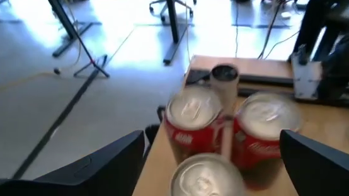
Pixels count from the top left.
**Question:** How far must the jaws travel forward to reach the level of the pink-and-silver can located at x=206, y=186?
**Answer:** 0.030 metres

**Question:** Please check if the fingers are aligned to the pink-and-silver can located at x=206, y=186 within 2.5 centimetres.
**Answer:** no

